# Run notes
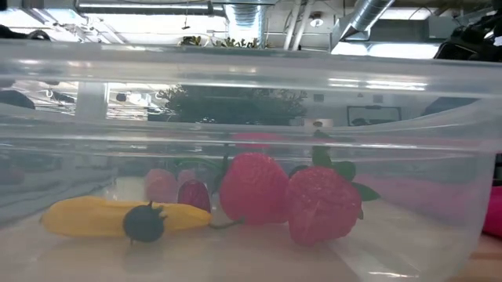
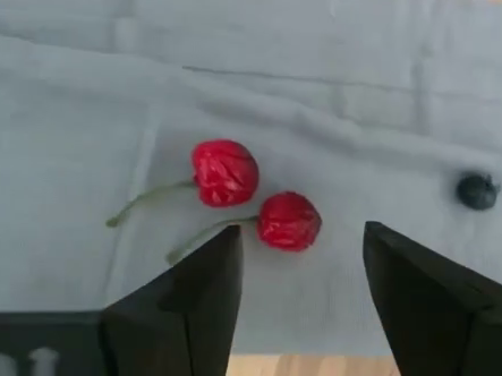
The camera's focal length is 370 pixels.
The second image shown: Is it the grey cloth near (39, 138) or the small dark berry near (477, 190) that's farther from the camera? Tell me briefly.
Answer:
The more distant is the small dark berry.
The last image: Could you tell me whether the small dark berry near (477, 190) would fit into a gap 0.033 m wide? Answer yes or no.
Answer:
yes
